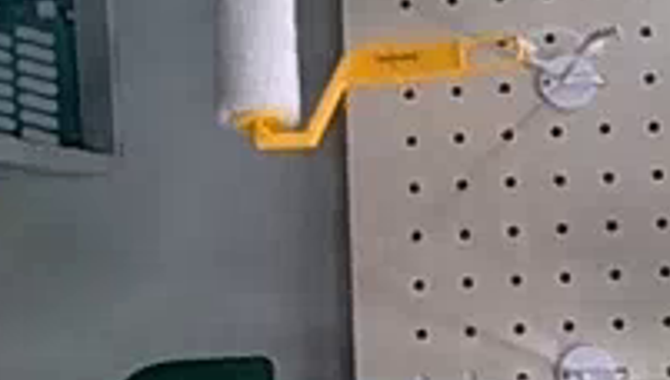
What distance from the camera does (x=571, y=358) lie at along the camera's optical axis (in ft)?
1.316

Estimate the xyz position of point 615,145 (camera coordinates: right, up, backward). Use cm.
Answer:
(16.7, 2.7, -41.8)

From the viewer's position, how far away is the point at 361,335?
16.82 inches

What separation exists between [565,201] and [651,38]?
0.371 feet

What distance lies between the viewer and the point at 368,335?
426 millimetres

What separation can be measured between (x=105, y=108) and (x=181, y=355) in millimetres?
174

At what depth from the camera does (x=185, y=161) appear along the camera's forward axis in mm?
495

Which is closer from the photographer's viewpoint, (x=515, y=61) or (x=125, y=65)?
(x=515, y=61)

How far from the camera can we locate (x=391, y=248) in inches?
17.01

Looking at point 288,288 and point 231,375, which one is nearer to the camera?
point 231,375

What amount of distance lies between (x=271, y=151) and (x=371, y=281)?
0.116 meters

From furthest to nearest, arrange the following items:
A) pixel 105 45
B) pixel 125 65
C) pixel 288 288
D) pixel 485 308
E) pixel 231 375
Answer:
1. pixel 125 65
2. pixel 288 288
3. pixel 485 308
4. pixel 105 45
5. pixel 231 375

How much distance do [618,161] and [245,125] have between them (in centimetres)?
21.7

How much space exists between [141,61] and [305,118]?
12.1cm

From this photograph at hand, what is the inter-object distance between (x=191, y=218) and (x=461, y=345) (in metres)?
0.196

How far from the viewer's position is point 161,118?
0.503 metres

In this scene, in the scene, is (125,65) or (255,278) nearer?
(255,278)

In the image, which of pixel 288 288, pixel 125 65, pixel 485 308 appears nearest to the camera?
pixel 485 308

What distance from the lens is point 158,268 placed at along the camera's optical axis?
0.487m

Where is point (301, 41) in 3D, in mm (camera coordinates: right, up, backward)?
(-20, 98, -494)

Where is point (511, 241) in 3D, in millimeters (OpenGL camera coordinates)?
(105, -31, -420)

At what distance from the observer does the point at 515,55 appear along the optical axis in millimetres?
437

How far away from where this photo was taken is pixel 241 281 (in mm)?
476
